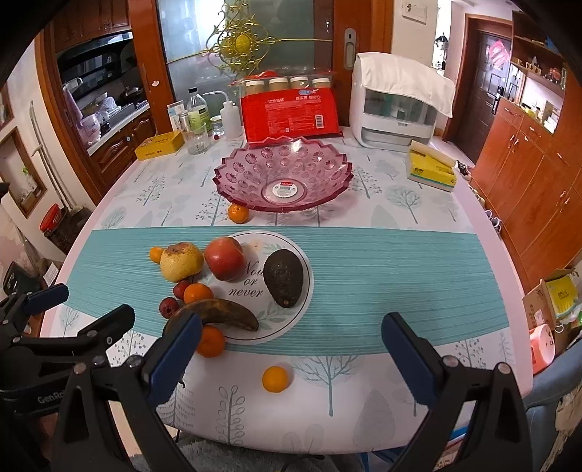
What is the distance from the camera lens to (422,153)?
468 millimetres

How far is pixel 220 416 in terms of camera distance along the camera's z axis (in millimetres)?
220

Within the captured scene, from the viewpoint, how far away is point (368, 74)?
1.301 ft

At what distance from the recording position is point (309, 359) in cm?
27.0

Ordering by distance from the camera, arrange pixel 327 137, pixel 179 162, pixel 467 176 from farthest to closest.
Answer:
pixel 467 176, pixel 327 137, pixel 179 162

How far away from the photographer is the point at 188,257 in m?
0.31

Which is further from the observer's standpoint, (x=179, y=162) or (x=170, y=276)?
(x=179, y=162)

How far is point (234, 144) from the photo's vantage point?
0.63 metres

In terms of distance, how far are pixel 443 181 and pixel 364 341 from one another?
0.46 m

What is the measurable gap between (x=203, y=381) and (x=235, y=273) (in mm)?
166

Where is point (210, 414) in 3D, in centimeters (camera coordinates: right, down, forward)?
(-10.8, 22.0, 22.1)

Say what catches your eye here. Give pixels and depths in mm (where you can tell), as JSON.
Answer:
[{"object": "empty pink glass bowl", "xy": [284, 178]}, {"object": "white round mat", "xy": [291, 251]}, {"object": "brown banana", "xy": [222, 314], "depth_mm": 273}, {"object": "dark avocado", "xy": [284, 278], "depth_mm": 295}, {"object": "red apple", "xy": [224, 258], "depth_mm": 307}, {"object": "yellow pear", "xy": [181, 261], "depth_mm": 302}]

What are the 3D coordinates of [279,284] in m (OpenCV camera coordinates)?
(-0.016, 0.046, 0.294)

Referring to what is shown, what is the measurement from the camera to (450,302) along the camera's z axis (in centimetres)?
30.2

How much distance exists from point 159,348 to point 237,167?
1.488 ft

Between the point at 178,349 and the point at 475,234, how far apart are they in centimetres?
57.2

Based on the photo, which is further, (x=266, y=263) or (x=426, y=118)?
(x=426, y=118)

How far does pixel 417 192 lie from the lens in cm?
46.8
